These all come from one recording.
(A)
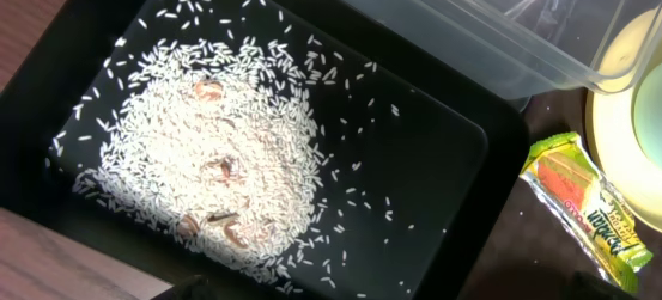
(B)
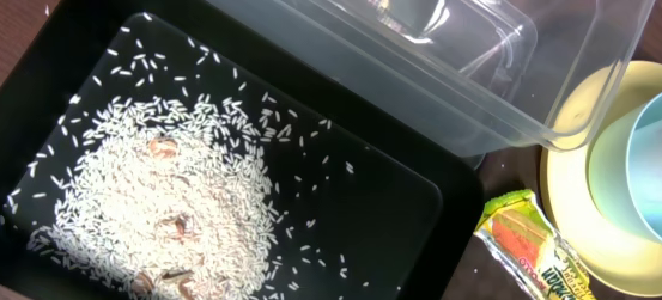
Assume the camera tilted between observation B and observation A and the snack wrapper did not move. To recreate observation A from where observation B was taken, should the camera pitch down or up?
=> down
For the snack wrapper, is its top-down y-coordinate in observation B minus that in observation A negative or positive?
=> positive
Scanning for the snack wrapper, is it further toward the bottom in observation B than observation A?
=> yes
